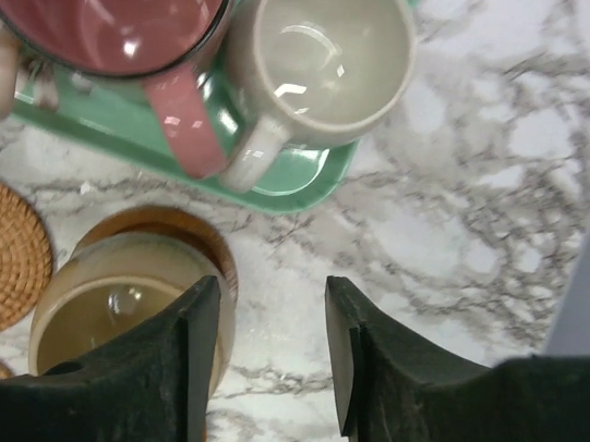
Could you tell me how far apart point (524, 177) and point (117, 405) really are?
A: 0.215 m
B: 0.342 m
B
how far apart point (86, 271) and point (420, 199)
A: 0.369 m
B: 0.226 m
B
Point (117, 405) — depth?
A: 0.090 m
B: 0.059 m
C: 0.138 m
B
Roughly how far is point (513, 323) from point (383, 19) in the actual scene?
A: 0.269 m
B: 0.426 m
A
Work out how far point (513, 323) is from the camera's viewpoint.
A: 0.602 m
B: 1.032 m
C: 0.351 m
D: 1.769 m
C
